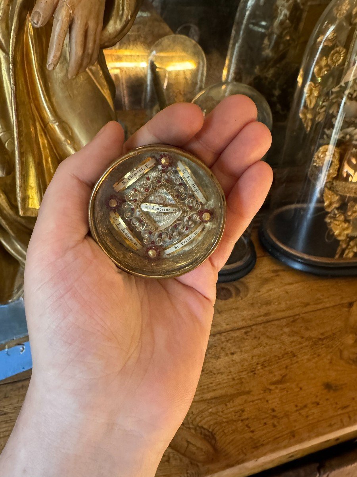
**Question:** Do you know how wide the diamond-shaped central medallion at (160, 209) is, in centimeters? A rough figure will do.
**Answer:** Looks like 2 centimetres.

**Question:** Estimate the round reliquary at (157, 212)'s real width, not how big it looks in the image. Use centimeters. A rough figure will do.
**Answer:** About 6 centimetres across.

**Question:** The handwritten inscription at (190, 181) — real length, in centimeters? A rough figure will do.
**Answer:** Maybe 2 centimetres.

